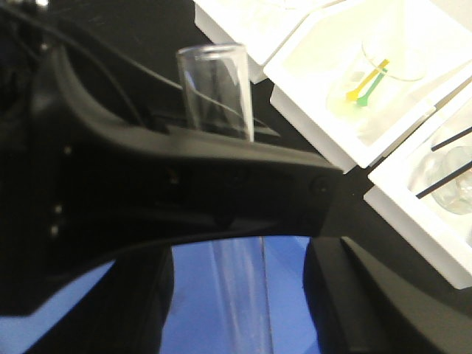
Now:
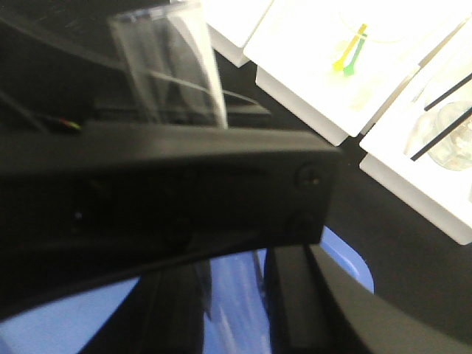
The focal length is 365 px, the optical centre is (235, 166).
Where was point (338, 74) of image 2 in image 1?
[351, 103]
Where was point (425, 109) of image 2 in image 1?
[432, 149]
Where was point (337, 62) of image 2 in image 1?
[351, 92]
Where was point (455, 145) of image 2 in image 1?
[459, 189]
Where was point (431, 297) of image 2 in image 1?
hidden
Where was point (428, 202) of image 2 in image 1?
[427, 241]
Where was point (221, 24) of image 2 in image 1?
[245, 40]
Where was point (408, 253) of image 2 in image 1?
hidden
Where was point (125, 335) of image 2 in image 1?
on the gripper
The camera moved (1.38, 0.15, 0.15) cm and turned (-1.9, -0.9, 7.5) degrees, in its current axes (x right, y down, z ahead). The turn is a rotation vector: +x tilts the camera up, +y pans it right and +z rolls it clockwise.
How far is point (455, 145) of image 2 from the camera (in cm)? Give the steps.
Match in image 1: (459, 189)
Lens distortion: small
With the camera's turn undone = (459, 189) rotated by (1.9, 0.9, -7.5) degrees = (467, 147)
Parallax in x = 467 - 455 = 12 px
Pixels from centre = 467 - 235 = 232 px
Depth = (focal length × move right - pixels from centre × move ahead) / parallax = (365 × 1.38 - 232 × 0.15) / 12 = (503.7 - 34.8) / 12 = 468.9 / 12 = 39.1 cm
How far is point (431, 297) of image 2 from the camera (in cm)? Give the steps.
Match in image 1: hidden, so can't triangulate
Estimated depth ≈ 36.2 cm
